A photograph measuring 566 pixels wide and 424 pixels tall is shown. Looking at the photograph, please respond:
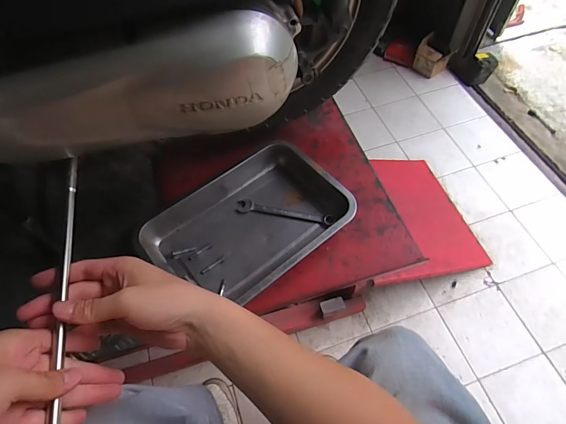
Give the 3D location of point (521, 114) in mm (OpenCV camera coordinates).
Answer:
(1003, -409, 1490)

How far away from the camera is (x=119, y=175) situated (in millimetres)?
629

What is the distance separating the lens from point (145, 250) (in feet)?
1.74

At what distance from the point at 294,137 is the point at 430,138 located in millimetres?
907

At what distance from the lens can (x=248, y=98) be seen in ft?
1.22

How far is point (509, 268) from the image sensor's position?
3.535ft

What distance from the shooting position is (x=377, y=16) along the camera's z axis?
0.53 m

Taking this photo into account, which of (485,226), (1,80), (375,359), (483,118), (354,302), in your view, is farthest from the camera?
(483,118)

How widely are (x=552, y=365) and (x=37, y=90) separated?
123.5 cm

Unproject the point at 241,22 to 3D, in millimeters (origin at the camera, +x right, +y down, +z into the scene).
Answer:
(-39, -177, 332)

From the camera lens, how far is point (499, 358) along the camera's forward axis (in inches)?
37.40

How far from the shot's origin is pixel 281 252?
561 millimetres

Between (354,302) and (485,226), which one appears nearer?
(354,302)

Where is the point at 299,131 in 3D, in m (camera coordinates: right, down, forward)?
(0.032, -0.159, 0.699)

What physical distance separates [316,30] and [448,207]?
90.8cm

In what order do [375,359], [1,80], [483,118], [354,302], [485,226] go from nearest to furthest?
1. [1,80]
2. [375,359]
3. [354,302]
4. [485,226]
5. [483,118]

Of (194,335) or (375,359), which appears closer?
(194,335)

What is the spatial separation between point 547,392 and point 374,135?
3.138 feet

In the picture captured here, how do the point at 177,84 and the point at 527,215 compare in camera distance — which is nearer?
the point at 177,84

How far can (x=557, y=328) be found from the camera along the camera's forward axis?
3.265 ft

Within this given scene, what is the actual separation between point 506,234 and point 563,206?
281 millimetres

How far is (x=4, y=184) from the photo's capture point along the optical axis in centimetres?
46.8

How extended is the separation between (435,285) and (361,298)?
0.26 meters
